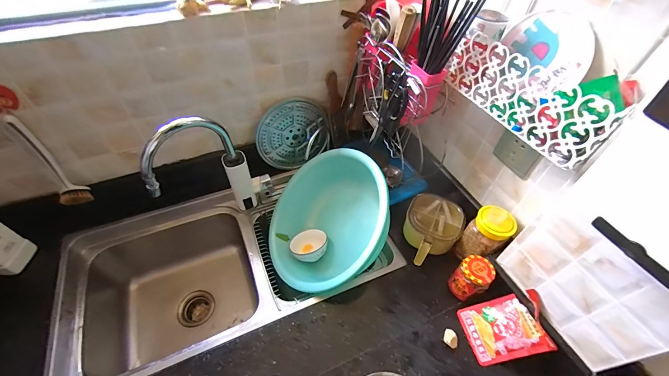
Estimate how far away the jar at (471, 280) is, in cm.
69.4
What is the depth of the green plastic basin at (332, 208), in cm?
80.9
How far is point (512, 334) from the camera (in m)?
0.62
